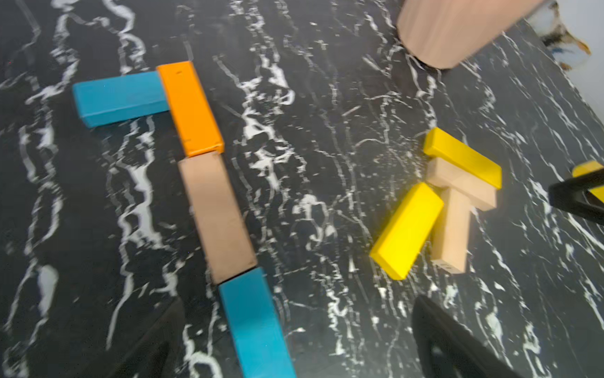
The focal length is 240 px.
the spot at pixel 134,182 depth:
7.0 inches
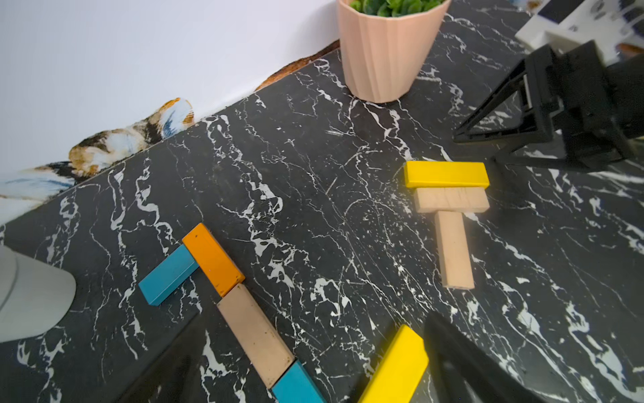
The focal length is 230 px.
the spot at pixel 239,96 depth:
16.2 inches
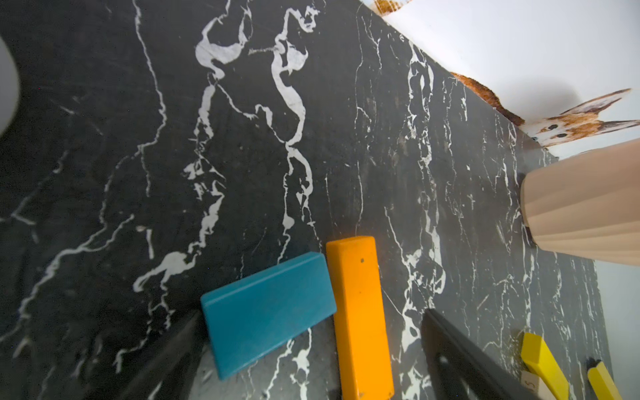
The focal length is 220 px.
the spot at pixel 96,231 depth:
3.3 inches
